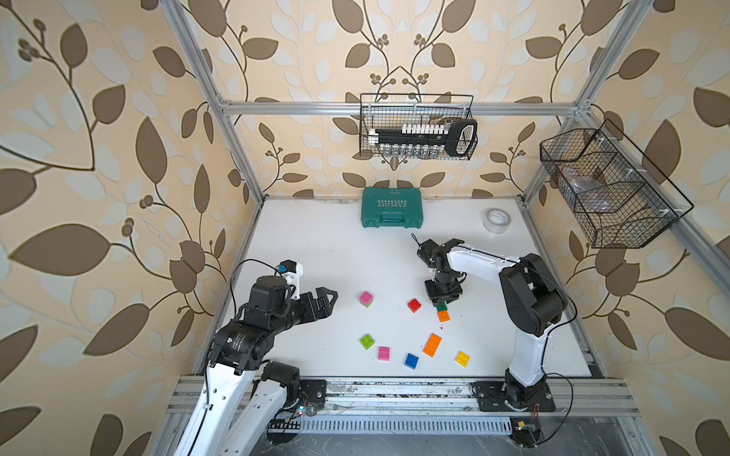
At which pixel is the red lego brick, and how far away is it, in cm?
(414, 305), 90.4 cm
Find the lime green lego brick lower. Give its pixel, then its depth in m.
(367, 341), 0.837 m
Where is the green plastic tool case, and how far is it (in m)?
(381, 207), 1.141 m
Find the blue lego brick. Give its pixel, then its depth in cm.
(411, 360), 80.2 cm
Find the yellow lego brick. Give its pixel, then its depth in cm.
(462, 359), 81.2 cm
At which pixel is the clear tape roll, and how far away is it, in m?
(495, 220), 1.143 m
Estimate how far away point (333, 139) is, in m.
1.040
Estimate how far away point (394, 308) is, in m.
0.921
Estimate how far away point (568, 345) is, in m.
0.839
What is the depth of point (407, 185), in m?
1.211
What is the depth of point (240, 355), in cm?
45.8
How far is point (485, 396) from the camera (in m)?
0.749
